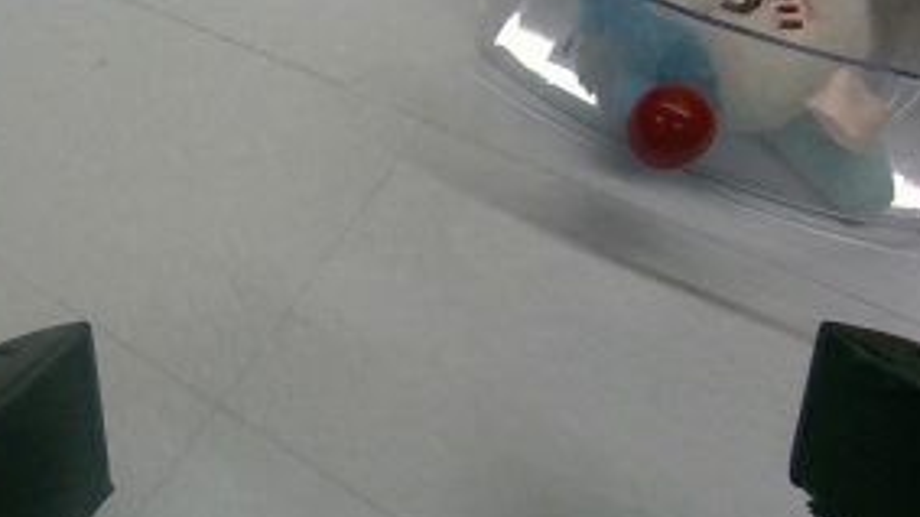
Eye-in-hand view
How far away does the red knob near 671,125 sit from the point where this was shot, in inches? 5.4
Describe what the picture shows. Two dark gripper fingers frame a pale floor or tabletop marked with thin lines, with a clear plastic container holding a soft toy and a glossy red ball-shaped part at the upper right.
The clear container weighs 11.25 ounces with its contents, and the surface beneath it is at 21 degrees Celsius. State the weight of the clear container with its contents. The clear container weighs 11.25 ounces with its contents.
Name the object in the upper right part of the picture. It is a clear plastic container with a plush toy inside and a shiny red ball-shaped part on it.
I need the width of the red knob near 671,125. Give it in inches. 0.6
